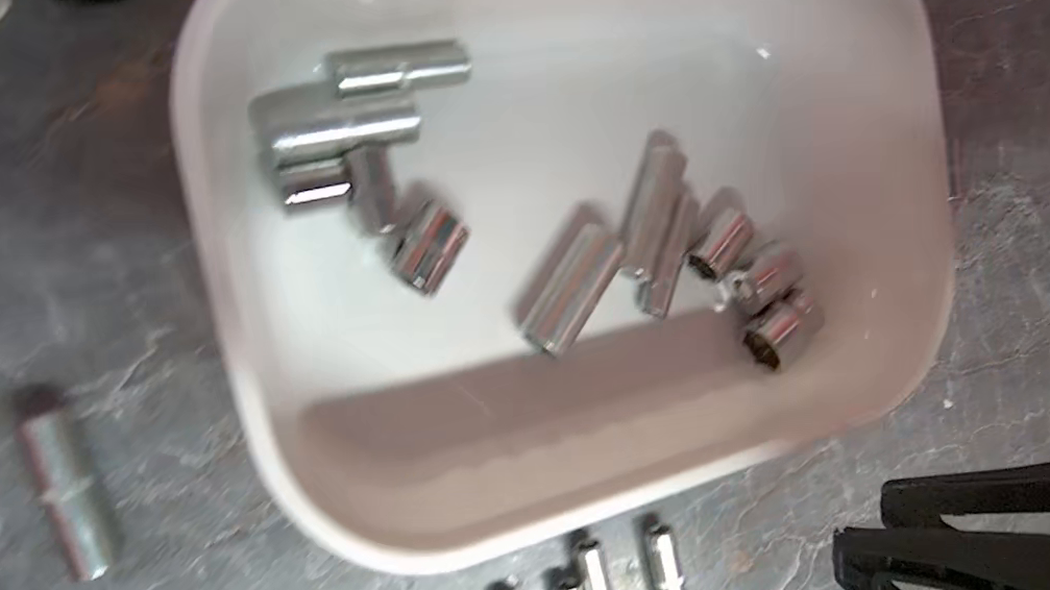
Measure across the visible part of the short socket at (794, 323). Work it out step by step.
Real size ≈ 3.2 cm
Edge pixels: (753, 355), (818, 306)
Apparent size = √((818 - 753)² + (355 - 306)²) = 81 px
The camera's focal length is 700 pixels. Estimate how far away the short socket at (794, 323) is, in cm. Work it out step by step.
Depth = focal length × real size / apparent size = 700 × 3.2 / 81 = 27.7 cm
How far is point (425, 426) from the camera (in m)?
0.253
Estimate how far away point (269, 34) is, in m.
0.197
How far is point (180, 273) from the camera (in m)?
0.227
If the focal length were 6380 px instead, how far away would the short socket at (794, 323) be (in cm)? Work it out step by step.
Depth = focal length × real size / apparent size = 6380 × 3.2 / 81 = 252.0 cm
